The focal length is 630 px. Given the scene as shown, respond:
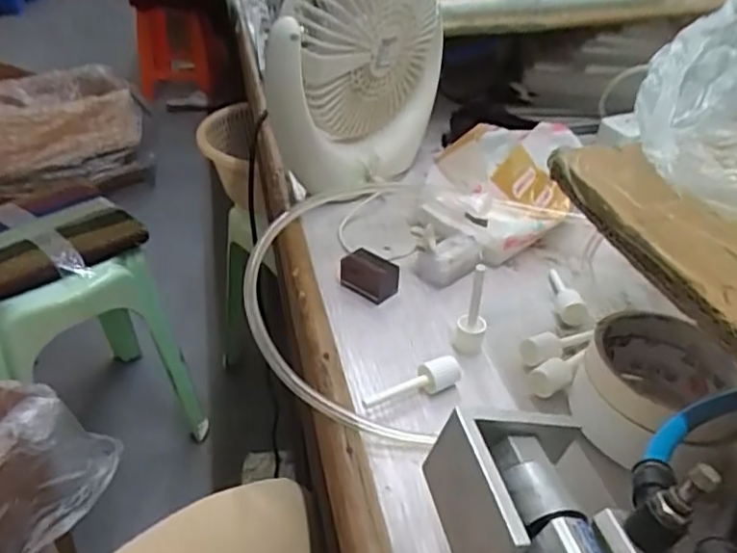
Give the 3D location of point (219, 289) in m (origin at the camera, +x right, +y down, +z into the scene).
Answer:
(-0.320, 0.028, 1.344)

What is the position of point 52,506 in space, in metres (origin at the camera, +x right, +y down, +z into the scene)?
(-0.358, 0.260, 0.707)

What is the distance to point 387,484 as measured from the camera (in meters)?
0.33

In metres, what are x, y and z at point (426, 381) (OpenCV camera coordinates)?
(0.035, 0.063, 0.379)

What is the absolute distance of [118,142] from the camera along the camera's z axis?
187.7 cm

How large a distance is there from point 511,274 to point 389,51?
225 mm

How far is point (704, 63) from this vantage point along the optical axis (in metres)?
0.40

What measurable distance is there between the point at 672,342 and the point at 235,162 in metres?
0.78

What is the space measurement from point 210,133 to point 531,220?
28.10 inches

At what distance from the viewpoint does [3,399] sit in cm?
74.6

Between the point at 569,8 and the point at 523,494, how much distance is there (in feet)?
1.89

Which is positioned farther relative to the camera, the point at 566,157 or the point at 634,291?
the point at 634,291

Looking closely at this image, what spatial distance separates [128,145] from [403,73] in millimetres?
1523

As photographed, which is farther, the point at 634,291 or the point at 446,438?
the point at 634,291

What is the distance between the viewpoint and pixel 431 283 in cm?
47.9

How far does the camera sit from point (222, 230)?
3.996ft

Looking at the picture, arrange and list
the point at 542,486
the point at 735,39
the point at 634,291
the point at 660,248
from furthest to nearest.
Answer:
the point at 634,291 → the point at 735,39 → the point at 660,248 → the point at 542,486

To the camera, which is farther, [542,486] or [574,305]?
[574,305]

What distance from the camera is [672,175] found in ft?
0.87

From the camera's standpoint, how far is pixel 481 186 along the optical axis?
515mm

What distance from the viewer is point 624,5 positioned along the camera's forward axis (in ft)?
2.26

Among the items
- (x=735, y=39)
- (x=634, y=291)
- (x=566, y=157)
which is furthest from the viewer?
(x=634, y=291)

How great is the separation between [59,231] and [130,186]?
3.718 feet
